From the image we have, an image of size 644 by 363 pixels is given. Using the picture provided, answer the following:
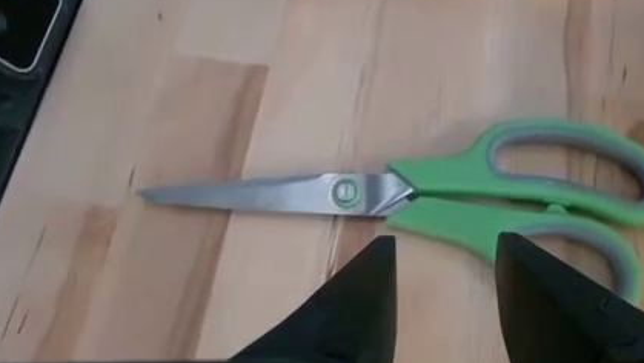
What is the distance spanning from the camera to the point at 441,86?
0.197m

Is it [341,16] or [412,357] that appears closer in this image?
[412,357]

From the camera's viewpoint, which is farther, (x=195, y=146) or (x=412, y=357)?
(x=195, y=146)

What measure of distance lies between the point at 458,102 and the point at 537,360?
13.6cm

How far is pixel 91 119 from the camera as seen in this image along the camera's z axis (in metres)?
0.221

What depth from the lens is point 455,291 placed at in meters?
0.174

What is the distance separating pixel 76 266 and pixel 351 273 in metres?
0.154

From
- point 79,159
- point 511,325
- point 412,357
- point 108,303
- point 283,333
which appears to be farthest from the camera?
point 79,159

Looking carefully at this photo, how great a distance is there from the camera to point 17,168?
0.220m

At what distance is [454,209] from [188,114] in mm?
116

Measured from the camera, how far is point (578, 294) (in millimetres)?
69

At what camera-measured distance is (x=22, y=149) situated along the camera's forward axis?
22.2cm

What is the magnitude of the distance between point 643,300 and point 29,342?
22.1 centimetres

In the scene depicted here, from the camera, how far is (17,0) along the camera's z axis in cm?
20.9

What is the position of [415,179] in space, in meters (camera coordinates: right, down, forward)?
(0.035, -0.001, 0.180)

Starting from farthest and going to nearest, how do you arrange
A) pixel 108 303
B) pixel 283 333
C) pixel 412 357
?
pixel 108 303
pixel 412 357
pixel 283 333

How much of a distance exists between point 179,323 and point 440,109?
0.127 meters

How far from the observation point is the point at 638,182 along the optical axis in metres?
0.172

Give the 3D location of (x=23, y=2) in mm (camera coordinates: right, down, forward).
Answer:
(-116, -71, 212)

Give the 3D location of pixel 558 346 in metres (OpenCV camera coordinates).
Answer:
(0.033, 0.023, 0.066)

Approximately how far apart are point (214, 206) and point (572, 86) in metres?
0.150

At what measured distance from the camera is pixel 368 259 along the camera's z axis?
9.0cm

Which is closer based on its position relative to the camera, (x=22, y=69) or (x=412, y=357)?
(x=412, y=357)
